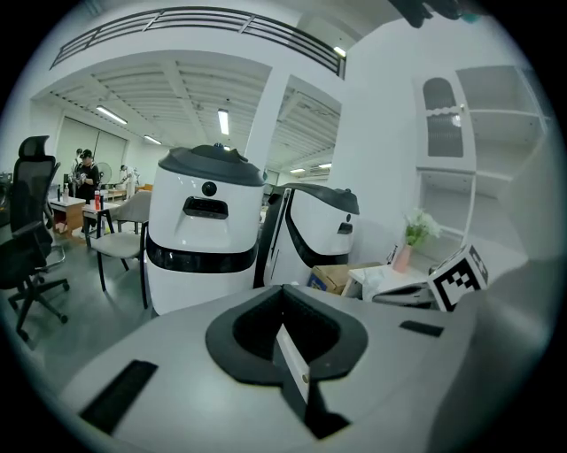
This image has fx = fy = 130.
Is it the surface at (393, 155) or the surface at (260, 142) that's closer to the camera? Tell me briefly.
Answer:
Pretty sure it's the surface at (393, 155).
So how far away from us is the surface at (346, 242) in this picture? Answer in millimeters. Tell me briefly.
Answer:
Maybe 856 mm.
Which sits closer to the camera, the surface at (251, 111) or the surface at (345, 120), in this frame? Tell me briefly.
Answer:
The surface at (345, 120), it seems.
